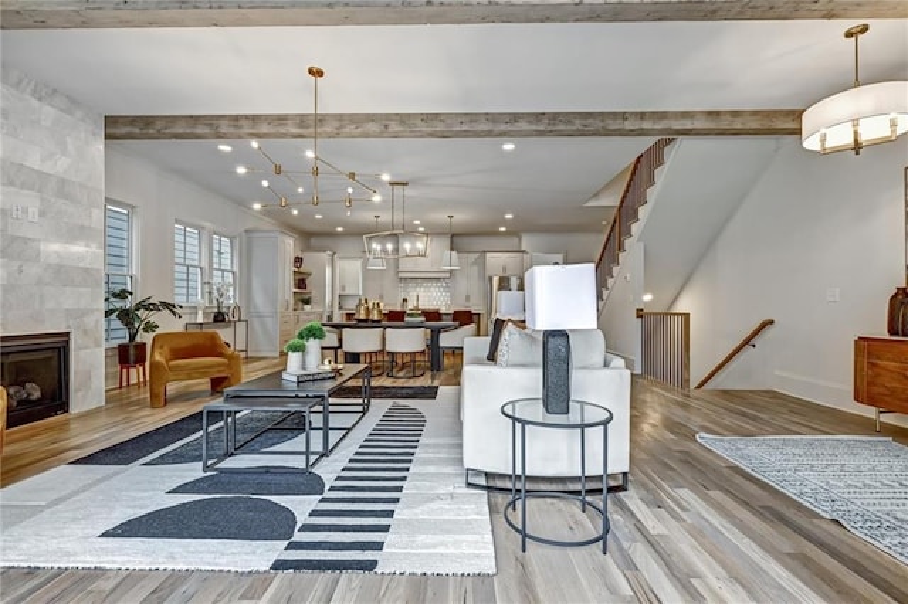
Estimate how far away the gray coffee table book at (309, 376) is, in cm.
339.2
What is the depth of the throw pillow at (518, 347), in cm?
280.5
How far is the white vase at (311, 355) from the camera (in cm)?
350.6
